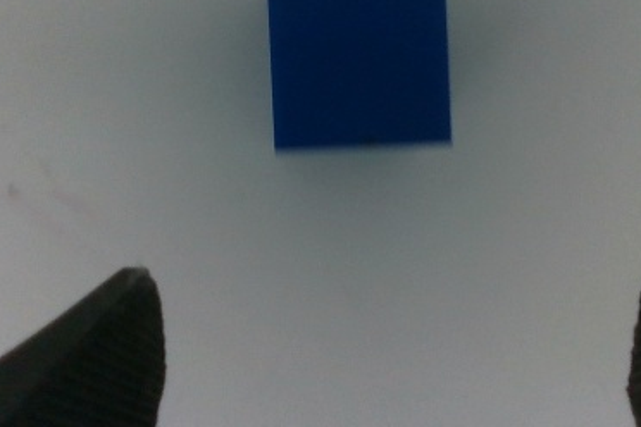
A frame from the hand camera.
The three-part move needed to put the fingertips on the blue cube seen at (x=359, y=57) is 0.6 centimeters left, 1.2 centimeters up and 11.3 centimeters forward.
